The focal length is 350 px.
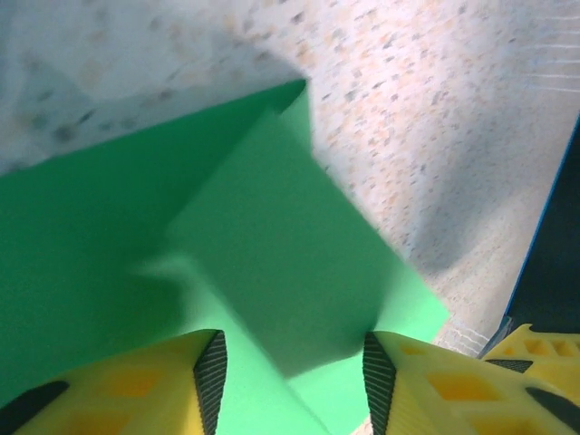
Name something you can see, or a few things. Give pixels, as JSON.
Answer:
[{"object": "creased green layers", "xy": [273, 236]}]

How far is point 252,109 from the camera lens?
3.47 inches

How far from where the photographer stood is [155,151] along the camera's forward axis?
0.073 metres

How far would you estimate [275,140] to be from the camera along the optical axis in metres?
0.091

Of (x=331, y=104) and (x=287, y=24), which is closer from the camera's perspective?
(x=287, y=24)

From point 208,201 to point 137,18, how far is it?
3.8 centimetres

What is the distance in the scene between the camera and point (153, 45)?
6.9cm

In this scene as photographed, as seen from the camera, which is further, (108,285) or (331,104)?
(331,104)

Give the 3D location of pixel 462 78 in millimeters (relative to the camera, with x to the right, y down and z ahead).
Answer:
(83, -67, 169)

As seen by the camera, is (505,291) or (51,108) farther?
(505,291)

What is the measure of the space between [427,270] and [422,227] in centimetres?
4.1

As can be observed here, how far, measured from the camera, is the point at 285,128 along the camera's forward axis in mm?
93

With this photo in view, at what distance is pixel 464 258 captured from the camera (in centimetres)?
27.3

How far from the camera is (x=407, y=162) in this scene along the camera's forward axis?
0.514 ft

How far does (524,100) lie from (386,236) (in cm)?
17.5

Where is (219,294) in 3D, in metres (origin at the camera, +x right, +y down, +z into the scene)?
(-0.017, 0.019, 0.087)

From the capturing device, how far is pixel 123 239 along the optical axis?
0.237ft
